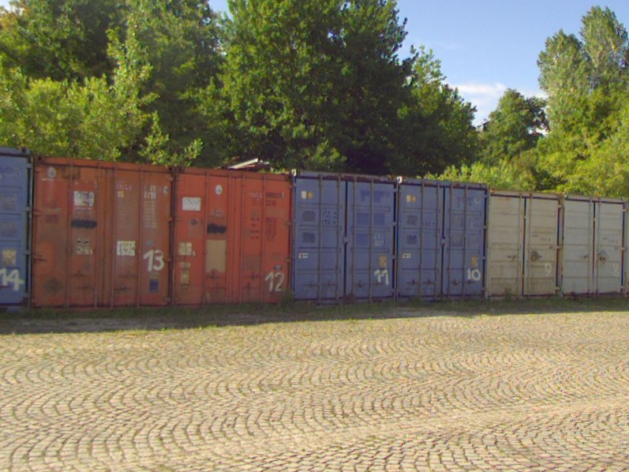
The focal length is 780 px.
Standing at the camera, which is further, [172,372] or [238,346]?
[238,346]

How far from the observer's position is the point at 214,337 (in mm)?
10308

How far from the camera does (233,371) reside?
8.26 meters

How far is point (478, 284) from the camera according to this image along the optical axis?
59.0 ft

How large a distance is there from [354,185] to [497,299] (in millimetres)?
4020

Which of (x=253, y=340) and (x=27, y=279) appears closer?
(x=253, y=340)

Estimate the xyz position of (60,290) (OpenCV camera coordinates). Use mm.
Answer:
(-4307, 899, 13275)

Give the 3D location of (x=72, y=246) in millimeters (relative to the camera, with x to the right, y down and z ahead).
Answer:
(-4128, 173, 13341)

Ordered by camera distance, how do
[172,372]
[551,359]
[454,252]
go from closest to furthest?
[172,372] < [551,359] < [454,252]

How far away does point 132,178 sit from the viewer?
13.8m

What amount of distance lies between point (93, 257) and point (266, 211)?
3434 mm

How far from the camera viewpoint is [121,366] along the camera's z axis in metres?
8.22

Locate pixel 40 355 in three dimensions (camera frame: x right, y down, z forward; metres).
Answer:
(-3.06, 1.29, 8.73)

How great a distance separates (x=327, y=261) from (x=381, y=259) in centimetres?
132

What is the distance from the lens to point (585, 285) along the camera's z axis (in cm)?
1979

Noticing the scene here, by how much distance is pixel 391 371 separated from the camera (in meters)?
8.44

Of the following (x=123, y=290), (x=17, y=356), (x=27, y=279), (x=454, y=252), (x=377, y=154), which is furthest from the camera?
(x=377, y=154)

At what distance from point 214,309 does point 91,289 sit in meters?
2.14

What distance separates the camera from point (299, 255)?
51.1 ft

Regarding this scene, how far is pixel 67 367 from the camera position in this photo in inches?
321

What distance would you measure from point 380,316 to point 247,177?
382cm

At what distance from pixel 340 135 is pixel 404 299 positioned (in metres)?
20.8

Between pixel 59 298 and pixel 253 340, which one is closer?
pixel 253 340
